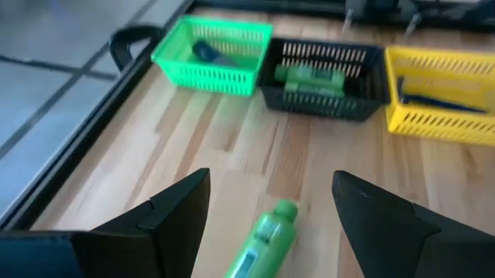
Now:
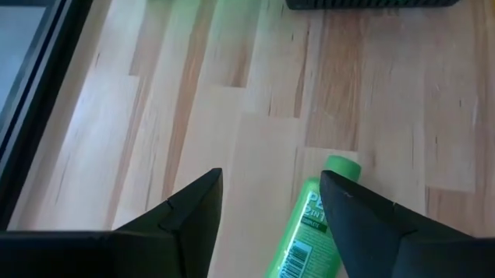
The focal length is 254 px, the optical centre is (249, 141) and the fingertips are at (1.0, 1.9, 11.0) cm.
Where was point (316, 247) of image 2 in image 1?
[261, 255]
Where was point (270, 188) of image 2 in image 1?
[237, 220]
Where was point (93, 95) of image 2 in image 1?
[123, 143]
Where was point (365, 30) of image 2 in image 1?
[313, 129]
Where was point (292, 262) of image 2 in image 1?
[243, 266]
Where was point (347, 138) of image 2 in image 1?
[294, 191]
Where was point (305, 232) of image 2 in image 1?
[255, 244]
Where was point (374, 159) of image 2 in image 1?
[309, 207]
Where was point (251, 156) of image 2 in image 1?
[228, 197]
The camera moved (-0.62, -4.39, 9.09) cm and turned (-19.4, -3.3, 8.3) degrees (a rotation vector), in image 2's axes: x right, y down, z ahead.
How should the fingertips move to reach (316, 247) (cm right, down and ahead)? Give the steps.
In image 1: (261, 255)
Lens distortion: small
Corrected for the turn = (261, 255) rotated by (19.4, 3.3, -8.3) degrees = (283, 159)
Parallax in y = 159 − 247 = -88 px
Pixels from centre = 159 − 141 = 18 px
Depth = (focal length × move down − pixels from centre × move ahead) ÷ parallax = (254 × (-4.39) − 18 × 9.09) ÷ (-88) = (-1115.06 − 163.62) ÷ (-88) = -1278.68 ÷ (-88) = 14.5 cm
Right of the camera = (x − centre x) × depth ÷ focal length = (316 − 249) × 14.5 ÷ 254 = 3.8 cm
Down from the camera = (y − centre y) × depth ÷ focal length = (247 − 141) × 14.5 ÷ 254 = 6.1 cm
Offset = (right, down, depth) − fingertips = (3.8, 6.1, 14.5) − (1.0, 1.9, 11.0) = (2.8, 4.2, 3.5) cm
Between the fingers? no
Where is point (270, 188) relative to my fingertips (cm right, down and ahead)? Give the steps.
In image 1: (237, 220)
Lens distortion: small
Corrected for the turn = (237, 220) rotated by (19.4, 3.3, -8.3) degrees = (257, 132)
Parallax in y = 132 − 188 = -56 px
Pixels from centre = 132 − 141 = -9 px
Depth = (focal length × move down − pixels from centre × move ahead) ÷ parallax = (254 × (-4.39) − (-9) × 9.09) ÷ (-56) = (-1115.06 − (-81.81)) ÷ (-56) = -1033.25 ÷ (-56) = 18.5 cm
Right of the camera = (x − centre x) × depth ÷ focal length = (270 − 249) × 18.5 ÷ 254 = 1.5 cm
Down from the camera = (y − centre y) × depth ÷ focal length = (188 − 141) × 18.5 ÷ 254 = 3.4 cm
Offset = (right, down, depth) − fingertips = (1.5, 3.4, 18.5) − (1.0, 1.9, 11.0) = (0.5, 1.5, 7.5) cm
Between the fingers? no
